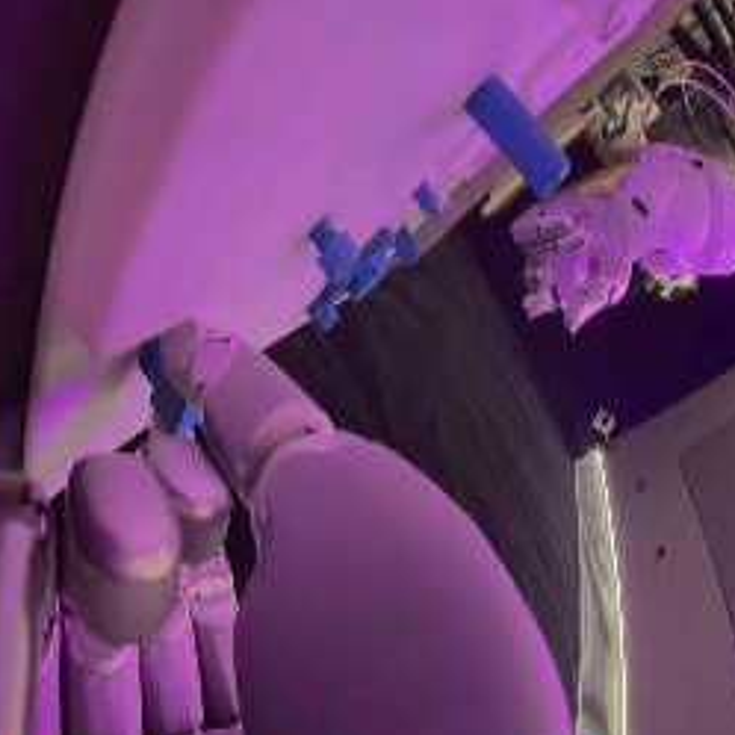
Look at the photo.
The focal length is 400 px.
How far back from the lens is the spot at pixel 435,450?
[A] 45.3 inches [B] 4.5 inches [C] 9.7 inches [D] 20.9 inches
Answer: A
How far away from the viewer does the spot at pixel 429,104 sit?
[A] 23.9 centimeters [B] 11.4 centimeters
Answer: B
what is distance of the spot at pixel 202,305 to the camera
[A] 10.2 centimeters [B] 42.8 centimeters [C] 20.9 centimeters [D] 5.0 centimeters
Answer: A
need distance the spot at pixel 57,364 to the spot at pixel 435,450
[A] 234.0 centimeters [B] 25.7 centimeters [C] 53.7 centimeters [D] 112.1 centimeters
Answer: D
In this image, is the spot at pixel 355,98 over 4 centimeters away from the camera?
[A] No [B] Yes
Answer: B
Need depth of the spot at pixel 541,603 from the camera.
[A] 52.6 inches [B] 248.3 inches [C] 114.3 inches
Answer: A
